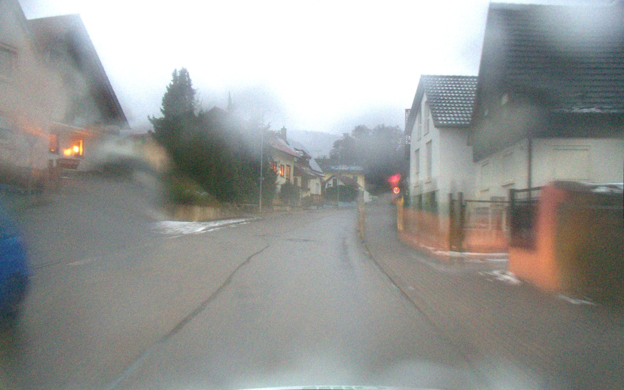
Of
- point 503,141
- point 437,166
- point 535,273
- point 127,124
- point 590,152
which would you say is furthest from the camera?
point 127,124

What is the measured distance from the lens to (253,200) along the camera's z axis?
144ft

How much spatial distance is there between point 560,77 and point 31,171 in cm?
2070

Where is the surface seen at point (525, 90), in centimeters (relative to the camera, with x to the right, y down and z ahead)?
(730, -339, 1840)

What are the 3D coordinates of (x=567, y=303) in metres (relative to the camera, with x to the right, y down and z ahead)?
(3.45, 1.47, 7.22)

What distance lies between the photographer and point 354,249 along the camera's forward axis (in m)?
15.7

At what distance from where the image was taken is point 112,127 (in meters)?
40.2

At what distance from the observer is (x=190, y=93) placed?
36.6m

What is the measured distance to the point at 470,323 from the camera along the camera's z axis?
6.42m

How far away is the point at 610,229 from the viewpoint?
8.17 metres

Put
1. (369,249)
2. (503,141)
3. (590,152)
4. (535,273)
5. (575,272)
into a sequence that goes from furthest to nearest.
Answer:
(503,141) → (590,152) → (369,249) → (535,273) → (575,272)

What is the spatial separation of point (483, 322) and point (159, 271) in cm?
621

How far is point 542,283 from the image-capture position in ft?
28.0

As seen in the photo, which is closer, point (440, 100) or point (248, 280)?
point (248, 280)

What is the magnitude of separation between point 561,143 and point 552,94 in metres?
1.65

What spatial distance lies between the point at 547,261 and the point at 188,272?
6.45m

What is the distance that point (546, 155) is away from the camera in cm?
1789

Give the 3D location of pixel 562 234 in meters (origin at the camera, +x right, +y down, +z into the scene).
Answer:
(3.83, 0.63, 8.18)

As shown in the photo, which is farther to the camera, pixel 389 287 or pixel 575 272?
pixel 389 287

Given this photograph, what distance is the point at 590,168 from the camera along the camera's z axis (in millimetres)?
17786

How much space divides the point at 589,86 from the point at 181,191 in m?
19.0

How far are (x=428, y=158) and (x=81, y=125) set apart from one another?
81.8 feet

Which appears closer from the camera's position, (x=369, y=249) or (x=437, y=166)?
(x=369, y=249)
